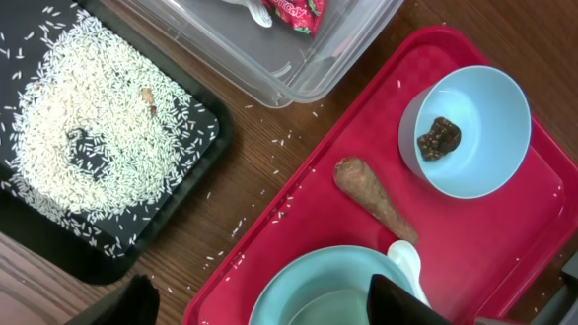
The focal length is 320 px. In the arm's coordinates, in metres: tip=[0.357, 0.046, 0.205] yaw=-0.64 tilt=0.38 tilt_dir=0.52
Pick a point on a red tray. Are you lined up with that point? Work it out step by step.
Red tray: pixel (493, 236)
Where the gripper would land: (226, 188)
Offset right in the picture ≈ 0.304 m
Offset up in the picture ≈ -0.059 m
Picture right, in the arm's axes = (cos(yaw), sin(yaw)) = (cos(-0.64), sin(-0.64)) = (0.802, -0.597)
Picture up, in the arm's axes = (-sin(yaw), cos(yaw)) = (0.597, 0.802)
Move = offset right · picture right + offset up · picture up = 0.304 · (0.802, -0.597) + (-0.059) · (0.597, 0.802) = (0.209, -0.229) m
Goal = tip + move = (0.357, 0.046) + (0.209, -0.229) = (0.566, -0.183) m
Length of the move = √(0.209² + (-0.229)²) = 0.310 m
Lined up (within 0.02 m)? 0.310 ≥ 0.02, so no
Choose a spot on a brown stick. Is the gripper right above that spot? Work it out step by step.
Brown stick: pixel (357, 182)
Where the gripper would land: (226, 188)
Offset right in the picture ≈ 0.118 m
Offset up in the picture ≈ 0.008 m
Picture right, in the arm's axes = (cos(yaw), sin(yaw)) = (cos(-0.64), sin(-0.64)) = (0.802, -0.597)
Picture up, in the arm's axes = (-sin(yaw), cos(yaw)) = (0.597, 0.802)
Move = offset right · picture right + offset up · picture up = 0.118 · (0.802, -0.597) + 0.008 · (0.597, 0.802) = (0.099, -0.064) m
Goal = tip + move = (0.357, 0.046) + (0.099, -0.064) = (0.456, -0.018) m
Length of the move = √(0.099² + (-0.064)²) = 0.118 m
Lined up (within 0.02 m)? 0.118 ≥ 0.02, so no
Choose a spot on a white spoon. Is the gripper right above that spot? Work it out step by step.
White spoon: pixel (403, 255)
Where the gripper would land: (226, 188)
Offset right in the picture ≈ 0.184 m
Offset up in the picture ≈ -0.071 m
Picture right, in the arm's axes = (cos(yaw), sin(yaw)) = (cos(-0.64), sin(-0.64)) = (0.802, -0.597)
Picture up, in the arm's axes = (-sin(yaw), cos(yaw)) = (0.597, 0.802)
Move = offset right · picture right + offset up · picture up = 0.184 · (0.802, -0.597) + (-0.071) · (0.597, 0.802) = (0.105, -0.167) m
Goal = tip + move = (0.357, 0.046) + (0.105, -0.167) = (0.462, -0.121) m
Length of the move = √(0.105² + (-0.167)²) = 0.197 m
Lined up (within 0.02 m)? 0.197 ≥ 0.02, so no
